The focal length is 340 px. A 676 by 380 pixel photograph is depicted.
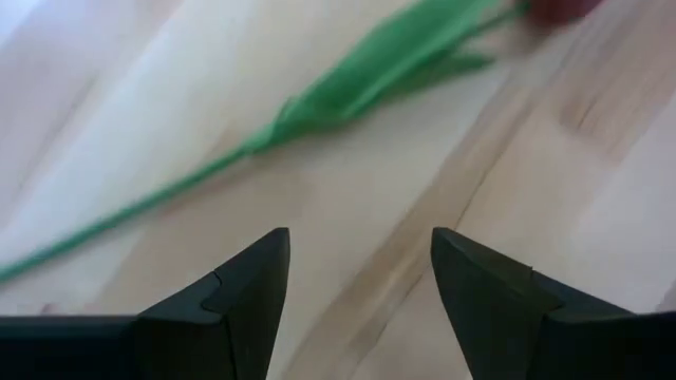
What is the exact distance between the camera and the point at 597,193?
0.432 ft

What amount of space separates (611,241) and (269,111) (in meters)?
0.141

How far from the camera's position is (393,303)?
0.433ft

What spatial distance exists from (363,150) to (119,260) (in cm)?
10.3

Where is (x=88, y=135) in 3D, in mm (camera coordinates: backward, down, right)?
(-132, -21, -95)

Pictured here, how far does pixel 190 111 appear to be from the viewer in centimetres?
13.1

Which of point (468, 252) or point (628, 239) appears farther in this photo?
point (628, 239)

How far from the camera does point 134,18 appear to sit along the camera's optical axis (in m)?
0.131

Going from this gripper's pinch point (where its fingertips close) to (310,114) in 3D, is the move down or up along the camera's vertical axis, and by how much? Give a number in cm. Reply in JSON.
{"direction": "up", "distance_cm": 4.6}

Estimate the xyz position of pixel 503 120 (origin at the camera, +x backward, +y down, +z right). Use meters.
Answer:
(-0.131, -0.026, 0.064)

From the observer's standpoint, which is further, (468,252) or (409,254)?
(409,254)

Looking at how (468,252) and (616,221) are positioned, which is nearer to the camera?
(468,252)

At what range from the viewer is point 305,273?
132 mm

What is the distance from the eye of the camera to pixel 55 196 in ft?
0.432

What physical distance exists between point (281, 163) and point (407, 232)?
0.180 ft

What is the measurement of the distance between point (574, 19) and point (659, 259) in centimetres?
9.8

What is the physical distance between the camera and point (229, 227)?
132 millimetres

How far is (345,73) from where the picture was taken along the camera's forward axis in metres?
0.122

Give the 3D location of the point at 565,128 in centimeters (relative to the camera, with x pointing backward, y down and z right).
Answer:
(-13.1, -2.4, 8.9)

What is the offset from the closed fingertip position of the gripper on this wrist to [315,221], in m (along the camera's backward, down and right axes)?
(-0.023, -0.007, -0.018)

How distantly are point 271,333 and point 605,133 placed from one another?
0.141 metres

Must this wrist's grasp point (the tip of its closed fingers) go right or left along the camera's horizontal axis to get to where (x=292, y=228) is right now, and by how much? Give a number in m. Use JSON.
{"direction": "left", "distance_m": 0.027}

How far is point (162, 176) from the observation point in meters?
0.132

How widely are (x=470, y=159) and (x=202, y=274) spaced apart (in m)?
0.112

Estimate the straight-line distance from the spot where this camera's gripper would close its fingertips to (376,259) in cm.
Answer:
2.5
